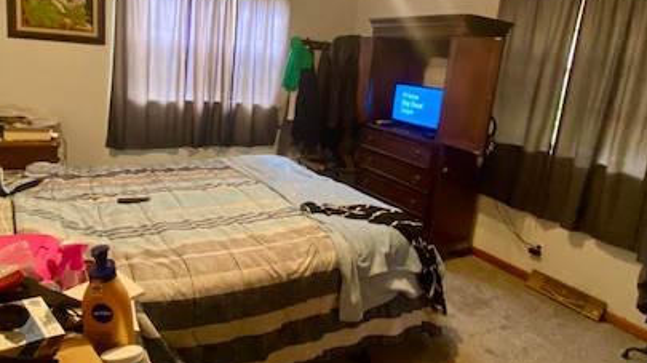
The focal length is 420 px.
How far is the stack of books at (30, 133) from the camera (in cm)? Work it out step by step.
Edge pixels: (2, 134), (59, 133)
Physical size ≈ 36.9 cm
Size in pixels = √((59 − 2)² + (134 − 133)²) = 57 px
Distance from the camera = focal length × physical size / size in pixels = 420 × 36.9 / 57 = 271.9 cm
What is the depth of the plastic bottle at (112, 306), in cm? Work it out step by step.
Edge pixels: (100, 244), (112, 349)
Physical size ≈ 21.0 cm
Size in pixels = √((112 − 100)² + (349 − 244)²) = 106 px
Distance from the camera = focal length × physical size / size in pixels = 420 × 21.0 / 106 = 83.2 cm
